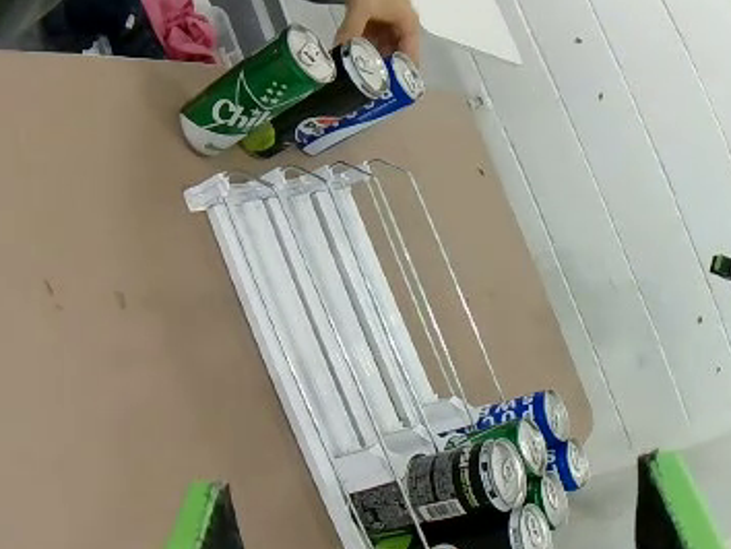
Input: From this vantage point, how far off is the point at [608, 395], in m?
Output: 2.107 m.
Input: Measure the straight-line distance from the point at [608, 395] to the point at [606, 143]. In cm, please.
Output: 73.9 cm.
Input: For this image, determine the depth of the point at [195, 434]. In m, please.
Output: 0.501 m.
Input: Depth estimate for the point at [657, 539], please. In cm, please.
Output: 11.9 cm.
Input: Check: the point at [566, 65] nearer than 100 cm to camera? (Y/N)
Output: N.
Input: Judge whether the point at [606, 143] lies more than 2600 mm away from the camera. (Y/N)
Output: N.
